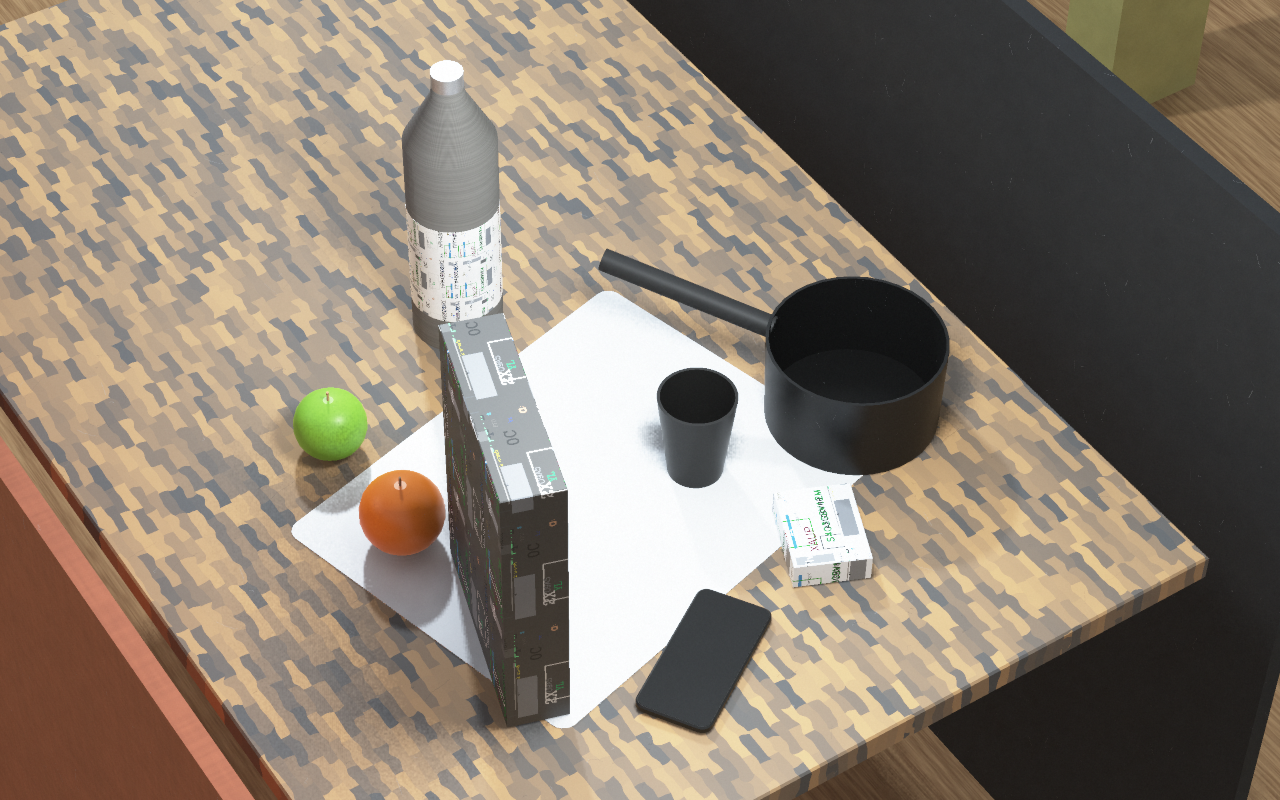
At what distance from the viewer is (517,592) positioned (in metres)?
2.429

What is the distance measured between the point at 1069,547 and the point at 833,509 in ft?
0.713

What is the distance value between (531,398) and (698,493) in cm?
35.8

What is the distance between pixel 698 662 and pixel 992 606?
273mm

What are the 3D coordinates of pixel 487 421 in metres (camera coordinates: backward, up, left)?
(-2.408, -0.017, 0.123)

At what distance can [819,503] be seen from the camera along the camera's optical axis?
2698mm

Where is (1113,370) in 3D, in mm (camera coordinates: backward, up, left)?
(-2915, 29, -462)

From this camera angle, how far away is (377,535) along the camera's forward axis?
2647 mm

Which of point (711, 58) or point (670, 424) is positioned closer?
point (670, 424)

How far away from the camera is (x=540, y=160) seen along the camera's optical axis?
120.71 inches

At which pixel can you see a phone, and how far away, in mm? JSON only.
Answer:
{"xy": [703, 660], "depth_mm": 2595}

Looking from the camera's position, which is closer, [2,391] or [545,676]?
[545,676]

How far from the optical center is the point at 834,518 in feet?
8.812

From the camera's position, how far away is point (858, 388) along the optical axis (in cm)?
283.4

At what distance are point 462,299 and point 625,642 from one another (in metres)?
0.400

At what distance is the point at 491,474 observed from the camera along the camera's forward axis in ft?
7.767

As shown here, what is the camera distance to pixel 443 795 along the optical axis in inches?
98.52

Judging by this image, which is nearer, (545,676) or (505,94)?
(545,676)
